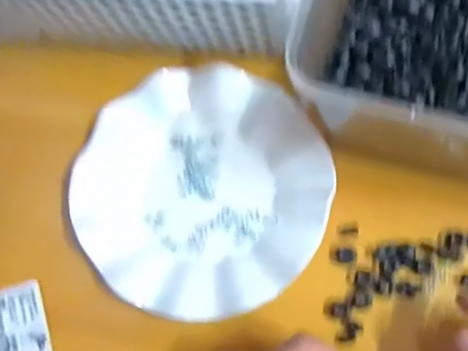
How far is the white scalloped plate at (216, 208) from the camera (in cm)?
42.1
